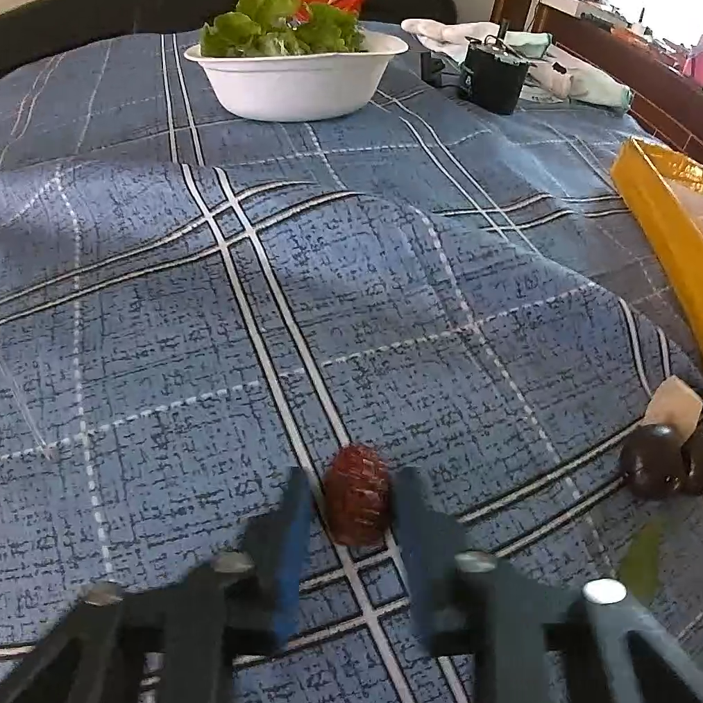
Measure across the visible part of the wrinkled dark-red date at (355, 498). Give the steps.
Actual size ≈ 3.1 cm
Edge pixels: (355, 443), (355, 547)
Size in pixels = 547 - 443 = 104 px
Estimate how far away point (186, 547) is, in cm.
11.3
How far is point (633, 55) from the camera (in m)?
0.672
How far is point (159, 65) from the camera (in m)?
0.323
